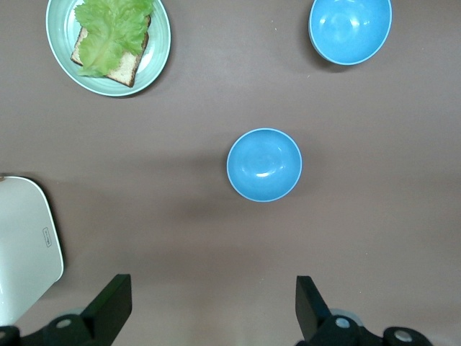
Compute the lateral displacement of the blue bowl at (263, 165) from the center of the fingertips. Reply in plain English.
Roughly 6.9 centimeters to the right for the blue bowl at (263, 165).
